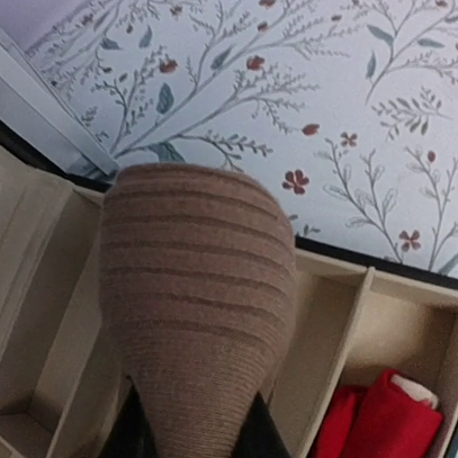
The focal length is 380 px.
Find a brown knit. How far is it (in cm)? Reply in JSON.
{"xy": [198, 269], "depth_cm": 8.2}
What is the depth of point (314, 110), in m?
0.249
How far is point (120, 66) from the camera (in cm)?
33.0
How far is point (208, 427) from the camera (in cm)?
6.8
